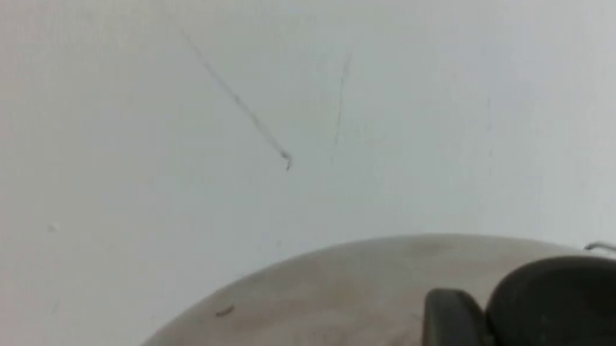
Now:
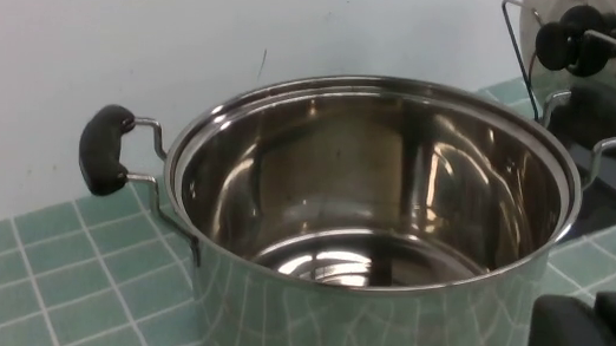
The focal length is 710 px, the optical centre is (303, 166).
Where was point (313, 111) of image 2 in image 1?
out of view
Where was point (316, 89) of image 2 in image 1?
out of view
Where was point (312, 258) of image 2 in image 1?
out of view
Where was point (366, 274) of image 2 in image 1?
out of view
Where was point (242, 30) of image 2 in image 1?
out of view
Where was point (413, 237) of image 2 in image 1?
out of view
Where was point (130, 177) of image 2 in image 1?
out of view
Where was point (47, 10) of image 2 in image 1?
out of view
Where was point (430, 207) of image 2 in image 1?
out of view
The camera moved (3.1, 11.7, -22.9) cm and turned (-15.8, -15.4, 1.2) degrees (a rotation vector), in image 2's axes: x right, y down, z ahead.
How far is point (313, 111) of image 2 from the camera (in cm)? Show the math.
Match in image 1: out of view, so can't triangulate
Depth: about 51.3 cm
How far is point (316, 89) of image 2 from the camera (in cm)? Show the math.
Match in image 1: out of view, so can't triangulate
Depth: about 51.2 cm
